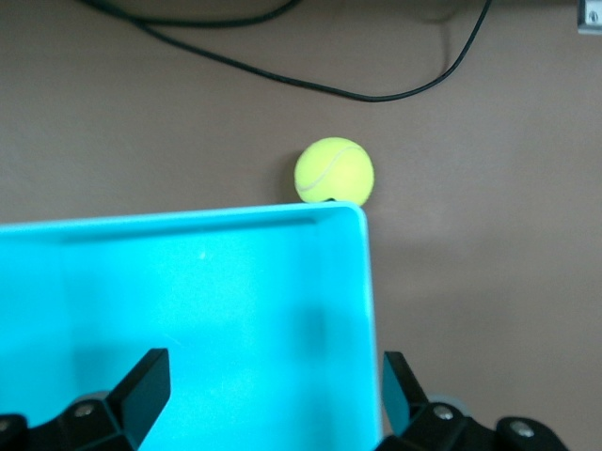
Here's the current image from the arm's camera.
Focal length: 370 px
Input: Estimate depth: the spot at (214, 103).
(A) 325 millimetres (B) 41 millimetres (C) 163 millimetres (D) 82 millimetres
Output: (A)
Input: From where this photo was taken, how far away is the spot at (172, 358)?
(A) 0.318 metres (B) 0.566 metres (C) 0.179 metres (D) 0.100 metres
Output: (A)
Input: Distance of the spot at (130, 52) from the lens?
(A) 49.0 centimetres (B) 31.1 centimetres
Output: (B)
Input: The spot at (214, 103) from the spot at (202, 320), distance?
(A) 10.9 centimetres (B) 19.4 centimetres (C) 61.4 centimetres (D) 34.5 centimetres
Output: (B)
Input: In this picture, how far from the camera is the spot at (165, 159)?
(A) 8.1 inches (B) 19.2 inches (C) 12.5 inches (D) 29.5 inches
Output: (C)
